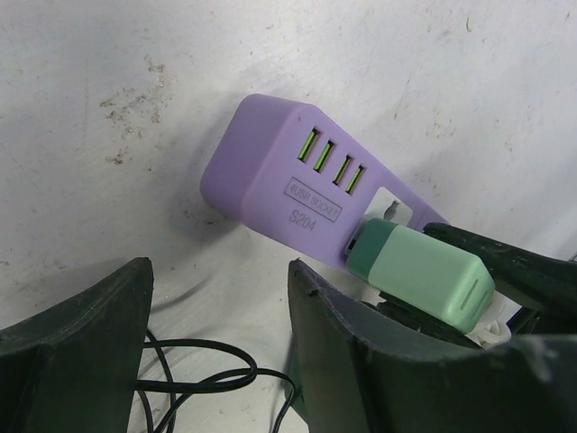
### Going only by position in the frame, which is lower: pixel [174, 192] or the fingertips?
the fingertips

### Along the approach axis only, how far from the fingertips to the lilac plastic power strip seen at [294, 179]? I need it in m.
approx. 0.019m

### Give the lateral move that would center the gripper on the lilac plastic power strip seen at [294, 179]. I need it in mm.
27mm to the right

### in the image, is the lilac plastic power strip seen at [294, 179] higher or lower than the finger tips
higher

